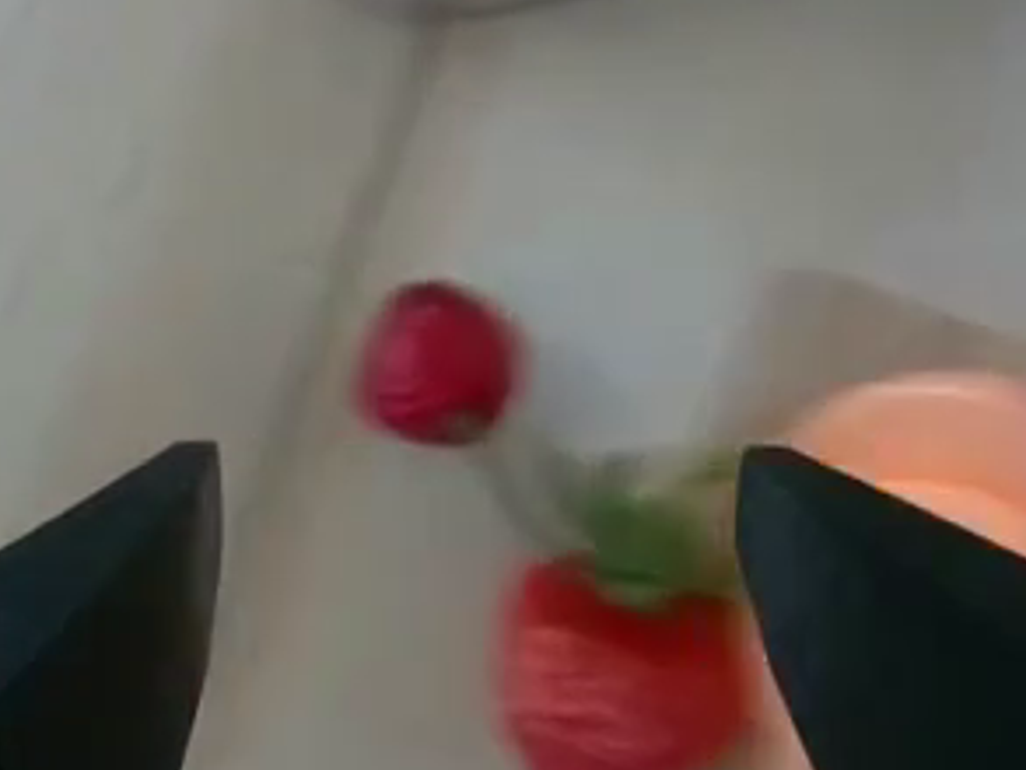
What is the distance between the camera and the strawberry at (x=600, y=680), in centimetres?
13.8 cm

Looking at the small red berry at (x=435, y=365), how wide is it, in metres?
0.020 m

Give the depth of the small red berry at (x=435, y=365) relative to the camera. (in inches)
5.7 in

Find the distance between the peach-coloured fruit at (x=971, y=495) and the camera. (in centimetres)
13.1 cm

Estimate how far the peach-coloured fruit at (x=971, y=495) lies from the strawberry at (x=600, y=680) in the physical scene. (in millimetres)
49 mm

